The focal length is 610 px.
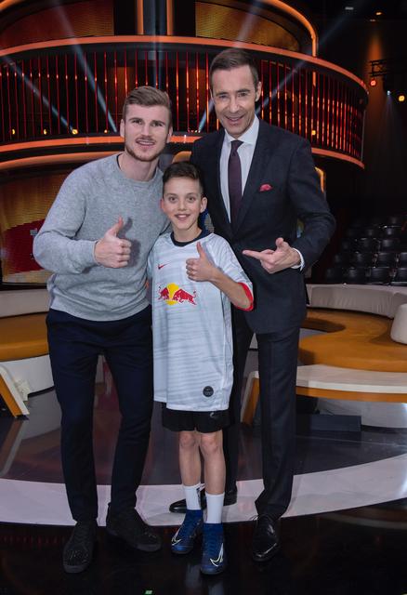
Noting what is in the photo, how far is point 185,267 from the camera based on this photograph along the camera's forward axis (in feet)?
6.38

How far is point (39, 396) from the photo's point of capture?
14.5 ft

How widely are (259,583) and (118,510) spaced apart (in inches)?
22.6

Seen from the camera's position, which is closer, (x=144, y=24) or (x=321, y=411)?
(x=321, y=411)

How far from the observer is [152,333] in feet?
6.95

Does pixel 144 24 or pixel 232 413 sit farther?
pixel 144 24

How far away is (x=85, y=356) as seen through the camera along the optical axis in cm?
202

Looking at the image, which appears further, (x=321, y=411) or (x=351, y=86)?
(x=351, y=86)

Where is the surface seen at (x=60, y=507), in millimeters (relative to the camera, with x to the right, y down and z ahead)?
(-578, 849, 2480)

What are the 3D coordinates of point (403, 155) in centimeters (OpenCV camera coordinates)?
(478, -338, 1462)

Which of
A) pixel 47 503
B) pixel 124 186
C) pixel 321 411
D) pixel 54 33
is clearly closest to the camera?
pixel 124 186

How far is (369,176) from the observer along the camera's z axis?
14.7 meters

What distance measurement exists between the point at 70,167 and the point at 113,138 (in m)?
1.71

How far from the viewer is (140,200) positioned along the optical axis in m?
1.97

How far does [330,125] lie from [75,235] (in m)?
9.25

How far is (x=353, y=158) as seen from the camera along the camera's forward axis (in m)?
10.7

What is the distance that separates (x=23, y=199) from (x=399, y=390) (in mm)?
9346

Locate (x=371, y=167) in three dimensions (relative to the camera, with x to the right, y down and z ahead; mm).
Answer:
(4040, -3122, 14750)

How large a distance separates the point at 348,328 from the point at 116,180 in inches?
141

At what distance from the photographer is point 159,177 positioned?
2.04m

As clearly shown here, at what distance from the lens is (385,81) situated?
47.3ft

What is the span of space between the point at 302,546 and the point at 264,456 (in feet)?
1.07

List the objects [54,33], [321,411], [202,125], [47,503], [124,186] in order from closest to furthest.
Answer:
1. [124,186]
2. [47,503]
3. [321,411]
4. [202,125]
5. [54,33]
